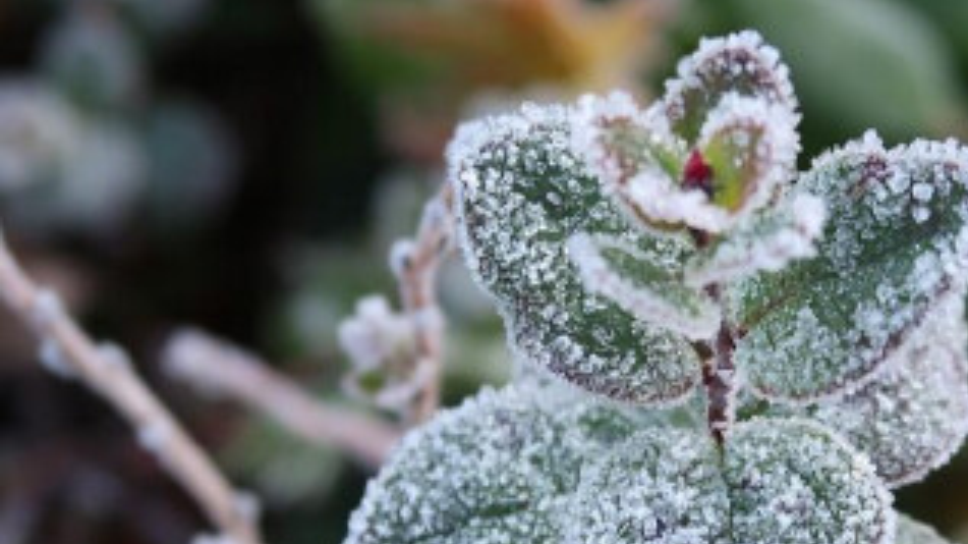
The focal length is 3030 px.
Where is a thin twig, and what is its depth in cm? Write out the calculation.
Position in the image: (273, 395)
Edge pixels: (166, 346), (386, 450)
Span in pixels = √((386 - 166)² + (450 - 346)²) = 243 px
Real span ≈ 1.7 cm
Distance = focal length × real span / span in pixels = 3030 × 1.7 / 243 = 21.2 cm
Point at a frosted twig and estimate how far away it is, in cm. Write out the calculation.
Position in the image: (422, 297)
Edge pixels: (416, 423), (444, 184)
Span in pixels = √((444 - 416)² + (423 - 184)²) = 241 px
Real span ≈ 1.4 cm
Distance = focal length × real span / span in pixels = 3030 × 1.4 / 241 = 17.6 cm
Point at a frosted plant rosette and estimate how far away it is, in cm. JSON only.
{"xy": [700, 450], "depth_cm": 15.6}
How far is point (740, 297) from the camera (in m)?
0.16
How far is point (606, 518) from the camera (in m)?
0.15
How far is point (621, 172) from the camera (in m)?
0.15
